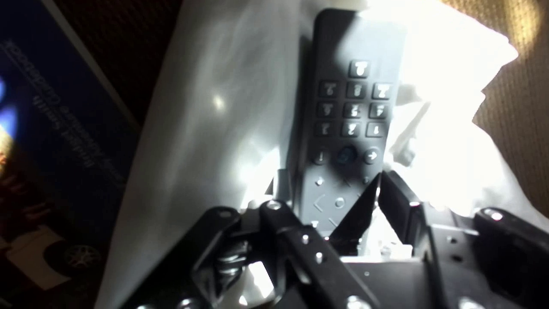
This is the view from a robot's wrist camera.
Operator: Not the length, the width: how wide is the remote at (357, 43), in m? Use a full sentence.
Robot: The real-world width of the remote at (357, 43) is close to 0.043 m.
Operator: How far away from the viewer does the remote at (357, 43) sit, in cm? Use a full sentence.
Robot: The remote at (357, 43) sits 14.1 cm from the camera.
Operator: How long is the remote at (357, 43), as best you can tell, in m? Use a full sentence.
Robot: Physically, the remote at (357, 43) is about 0.109 m in length.
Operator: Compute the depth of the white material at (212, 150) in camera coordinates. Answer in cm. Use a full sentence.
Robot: In camera coordinates, the white material at (212, 150) has a depth of 13.8 cm.
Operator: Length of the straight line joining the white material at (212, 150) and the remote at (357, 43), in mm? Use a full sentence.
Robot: The remote at (357, 43) lies at a distance from the white material at (212, 150) of about 81 mm.
